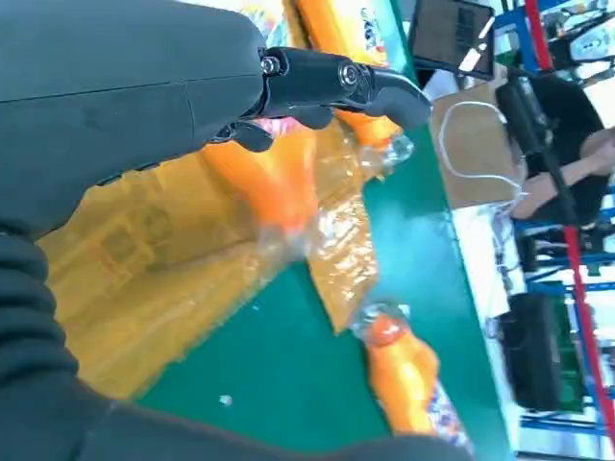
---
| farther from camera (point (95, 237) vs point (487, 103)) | point (487, 103) |
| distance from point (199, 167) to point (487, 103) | 56.1 cm |
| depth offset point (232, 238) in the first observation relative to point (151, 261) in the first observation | 5.5 cm |
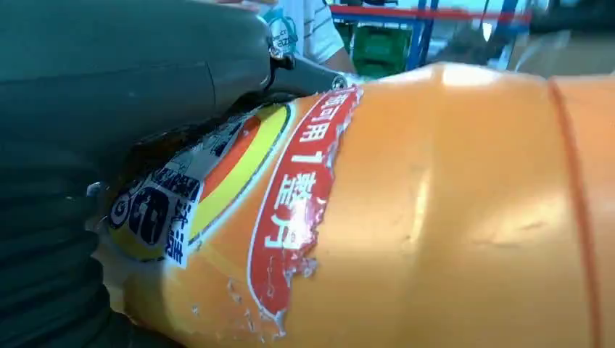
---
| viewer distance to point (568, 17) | 51.3 cm |
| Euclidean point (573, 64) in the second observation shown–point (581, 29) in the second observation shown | 6.6 cm |
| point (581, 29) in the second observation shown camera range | 51.8 cm |
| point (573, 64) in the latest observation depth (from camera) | 51.0 cm |
